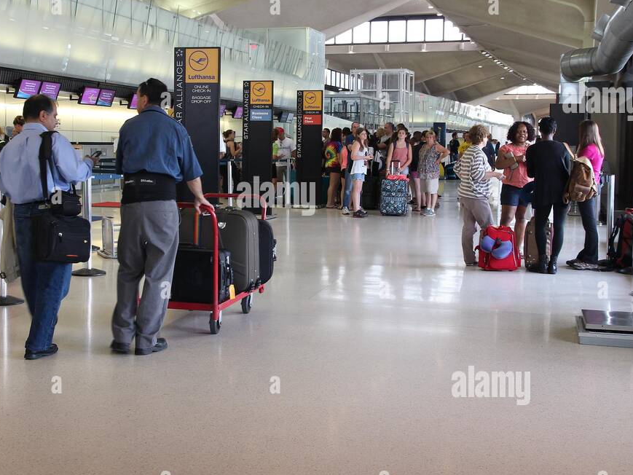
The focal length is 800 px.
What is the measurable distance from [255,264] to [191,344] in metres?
1.02

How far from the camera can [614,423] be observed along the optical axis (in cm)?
381

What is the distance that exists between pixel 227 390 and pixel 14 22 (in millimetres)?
14442

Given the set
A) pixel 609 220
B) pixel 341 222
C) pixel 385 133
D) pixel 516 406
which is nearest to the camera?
pixel 516 406

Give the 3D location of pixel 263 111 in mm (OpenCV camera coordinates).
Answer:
(-1008, -2390, 15135)

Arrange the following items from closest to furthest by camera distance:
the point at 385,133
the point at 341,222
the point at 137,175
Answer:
the point at 137,175 < the point at 341,222 < the point at 385,133

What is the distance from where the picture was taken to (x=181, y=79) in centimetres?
1081

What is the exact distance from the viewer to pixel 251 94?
598 inches

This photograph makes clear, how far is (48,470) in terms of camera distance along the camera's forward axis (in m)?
3.05

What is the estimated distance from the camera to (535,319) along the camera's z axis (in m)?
6.16

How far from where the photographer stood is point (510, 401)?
4113mm

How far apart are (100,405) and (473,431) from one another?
1.77 meters

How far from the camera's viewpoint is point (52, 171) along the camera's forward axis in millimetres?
4693

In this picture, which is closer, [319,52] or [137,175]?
[137,175]

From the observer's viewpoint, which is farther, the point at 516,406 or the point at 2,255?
the point at 2,255

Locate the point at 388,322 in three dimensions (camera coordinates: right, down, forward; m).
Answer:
(0.53, 0.62, 5.95)

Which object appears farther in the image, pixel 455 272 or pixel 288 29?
pixel 288 29

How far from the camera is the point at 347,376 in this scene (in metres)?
4.52

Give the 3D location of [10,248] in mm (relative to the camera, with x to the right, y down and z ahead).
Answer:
(-1891, 70, 4880)

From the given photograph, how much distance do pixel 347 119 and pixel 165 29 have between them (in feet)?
31.0

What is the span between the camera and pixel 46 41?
17.4 m

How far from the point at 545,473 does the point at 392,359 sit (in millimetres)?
1795

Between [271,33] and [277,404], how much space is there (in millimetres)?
30617
